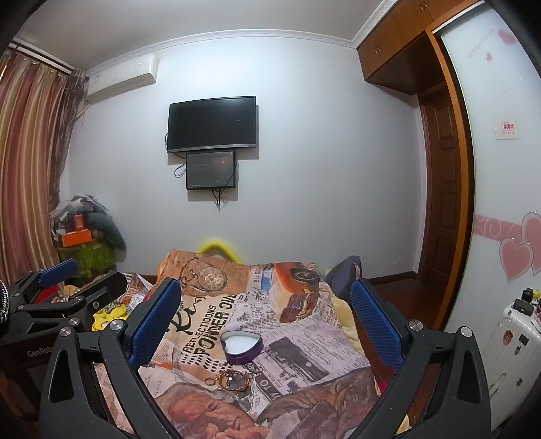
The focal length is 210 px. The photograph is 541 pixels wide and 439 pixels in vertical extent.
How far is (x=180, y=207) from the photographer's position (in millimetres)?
1614

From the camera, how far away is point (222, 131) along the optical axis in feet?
4.816

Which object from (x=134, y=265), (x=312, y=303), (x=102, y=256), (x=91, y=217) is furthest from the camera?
(x=134, y=265)

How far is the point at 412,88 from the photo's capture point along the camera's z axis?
4.434 feet

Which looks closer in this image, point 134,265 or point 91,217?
point 91,217

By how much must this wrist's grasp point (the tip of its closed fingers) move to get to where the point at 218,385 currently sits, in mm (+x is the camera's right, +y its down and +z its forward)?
(-88, 279, 179)

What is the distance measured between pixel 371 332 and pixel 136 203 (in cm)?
191.4

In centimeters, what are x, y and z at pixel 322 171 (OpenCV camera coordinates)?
(47.9, -42.8, 162.6)

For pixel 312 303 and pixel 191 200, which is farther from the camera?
pixel 191 200

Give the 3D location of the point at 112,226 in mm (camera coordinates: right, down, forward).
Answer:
(-1311, 30, 1460)

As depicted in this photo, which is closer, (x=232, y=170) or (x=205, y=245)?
(x=232, y=170)

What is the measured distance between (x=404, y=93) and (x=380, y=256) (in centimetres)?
176.7

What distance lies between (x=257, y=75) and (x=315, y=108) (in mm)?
576

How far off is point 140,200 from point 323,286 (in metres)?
1.593

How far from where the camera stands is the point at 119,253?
1.636 metres

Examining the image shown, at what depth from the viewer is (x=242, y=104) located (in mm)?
1442

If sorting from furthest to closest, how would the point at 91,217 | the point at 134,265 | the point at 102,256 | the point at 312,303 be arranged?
the point at 134,265 → the point at 102,256 → the point at 91,217 → the point at 312,303

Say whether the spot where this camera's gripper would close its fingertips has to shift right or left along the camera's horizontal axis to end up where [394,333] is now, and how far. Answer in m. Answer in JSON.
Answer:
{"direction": "right", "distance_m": 0.052}

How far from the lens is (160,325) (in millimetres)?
80

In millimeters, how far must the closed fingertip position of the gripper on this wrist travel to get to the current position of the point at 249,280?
852

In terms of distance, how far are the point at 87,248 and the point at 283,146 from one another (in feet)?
5.922

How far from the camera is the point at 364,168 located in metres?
1.640

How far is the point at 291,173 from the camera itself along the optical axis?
1617 mm

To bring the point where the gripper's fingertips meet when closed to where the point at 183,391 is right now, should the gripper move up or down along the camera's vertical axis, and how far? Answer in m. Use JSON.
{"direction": "down", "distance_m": 0.266}

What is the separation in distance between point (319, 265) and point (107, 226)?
6.129 ft

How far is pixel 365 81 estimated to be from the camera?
4.931 feet

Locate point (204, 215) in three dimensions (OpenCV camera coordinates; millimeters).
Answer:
(-478, -62, 1636)
